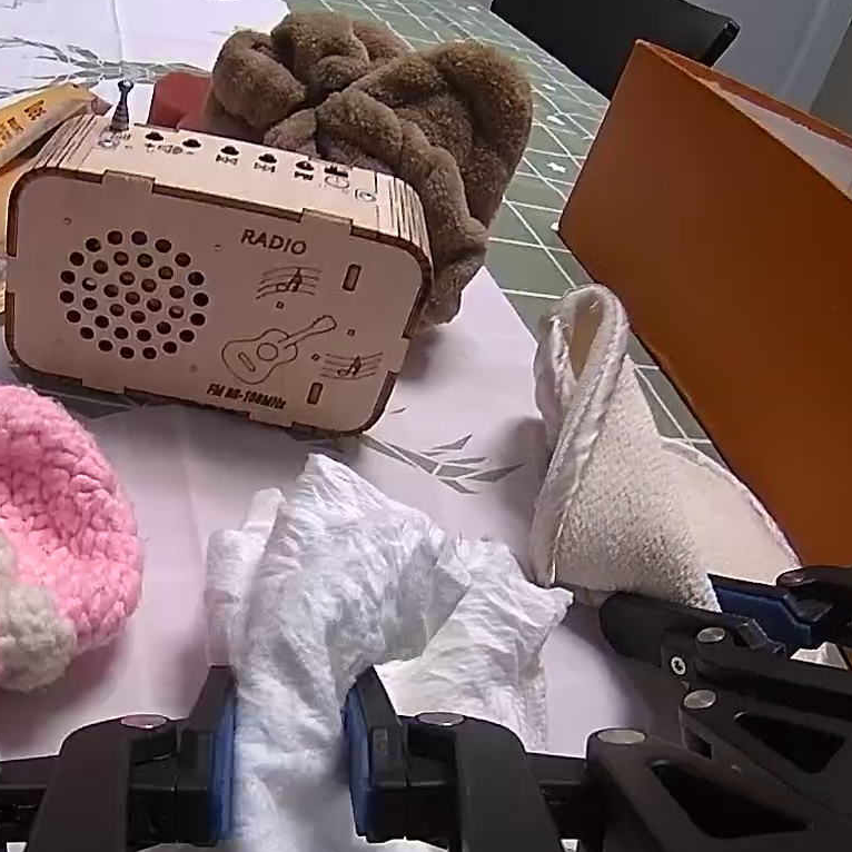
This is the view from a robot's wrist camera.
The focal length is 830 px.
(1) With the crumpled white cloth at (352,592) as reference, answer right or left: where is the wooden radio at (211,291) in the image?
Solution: left
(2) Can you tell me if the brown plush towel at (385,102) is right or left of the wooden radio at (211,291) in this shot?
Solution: right
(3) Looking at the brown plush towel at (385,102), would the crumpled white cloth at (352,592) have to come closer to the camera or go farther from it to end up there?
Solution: farther
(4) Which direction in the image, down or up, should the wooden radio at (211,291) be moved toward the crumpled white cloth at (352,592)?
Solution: down
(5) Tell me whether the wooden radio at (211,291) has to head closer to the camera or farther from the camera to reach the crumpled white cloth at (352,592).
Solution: closer
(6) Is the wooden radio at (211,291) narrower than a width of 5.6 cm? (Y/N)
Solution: N
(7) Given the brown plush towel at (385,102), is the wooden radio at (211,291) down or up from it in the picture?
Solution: down
